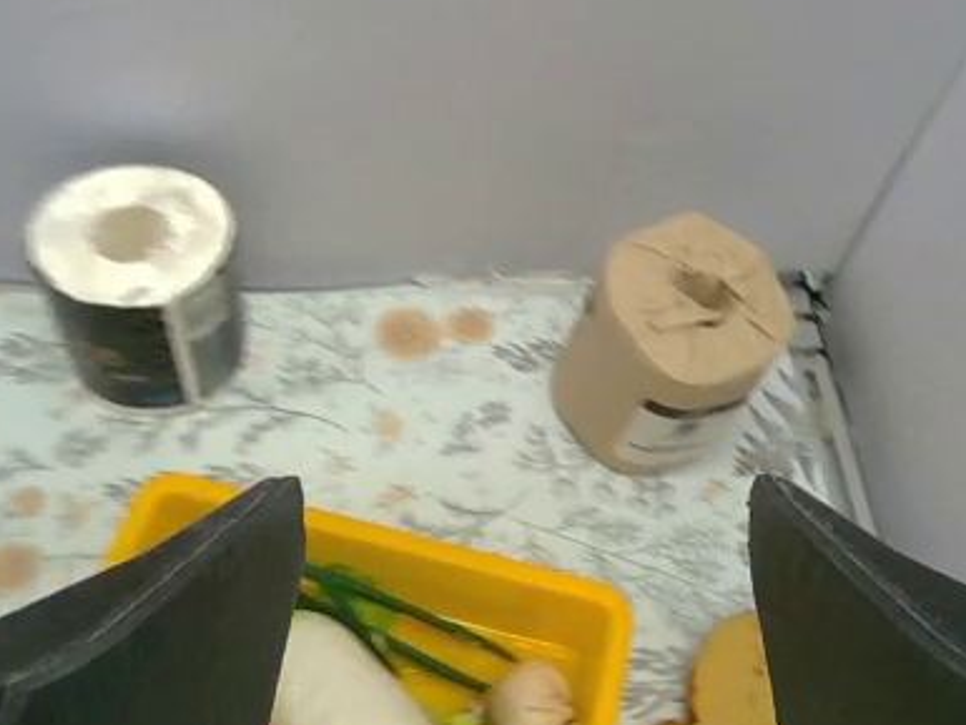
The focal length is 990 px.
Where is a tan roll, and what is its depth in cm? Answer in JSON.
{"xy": [671, 342], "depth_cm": 50.3}
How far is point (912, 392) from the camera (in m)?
0.60
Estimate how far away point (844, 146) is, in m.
0.60
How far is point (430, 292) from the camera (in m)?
0.64
